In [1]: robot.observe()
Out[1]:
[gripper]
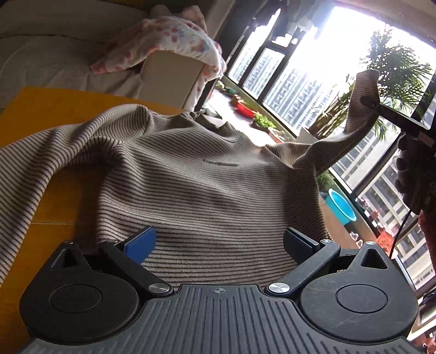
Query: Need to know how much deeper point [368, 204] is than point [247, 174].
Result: 140.0 cm
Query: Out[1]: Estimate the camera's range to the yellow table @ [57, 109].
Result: 20.9 cm
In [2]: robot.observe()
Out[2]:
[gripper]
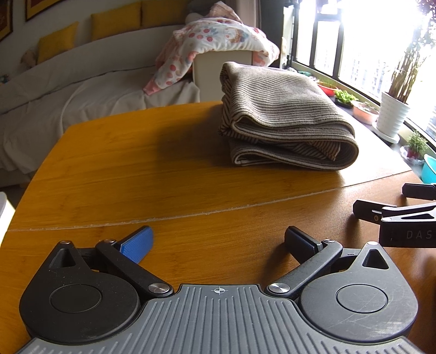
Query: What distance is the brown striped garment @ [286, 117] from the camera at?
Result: 20.6 cm
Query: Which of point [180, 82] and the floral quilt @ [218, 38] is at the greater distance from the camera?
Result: Point [180, 82]
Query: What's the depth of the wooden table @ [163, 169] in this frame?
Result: 22.0 cm
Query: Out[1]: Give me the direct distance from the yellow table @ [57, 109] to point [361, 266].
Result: 34.9 cm
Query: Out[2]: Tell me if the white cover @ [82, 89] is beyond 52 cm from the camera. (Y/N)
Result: Y
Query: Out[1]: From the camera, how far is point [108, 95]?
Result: 30.0 cm
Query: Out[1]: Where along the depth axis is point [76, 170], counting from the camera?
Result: 16.3 cm
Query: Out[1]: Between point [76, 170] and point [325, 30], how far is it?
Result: 261.0 cm
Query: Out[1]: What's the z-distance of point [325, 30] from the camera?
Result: 161.1 cm
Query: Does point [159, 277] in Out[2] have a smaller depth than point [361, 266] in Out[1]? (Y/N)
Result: N
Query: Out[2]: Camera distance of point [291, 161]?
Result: 21.1 cm
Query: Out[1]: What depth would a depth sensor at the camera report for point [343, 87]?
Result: 159.8 cm
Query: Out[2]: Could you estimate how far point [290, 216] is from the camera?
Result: 17.1 cm
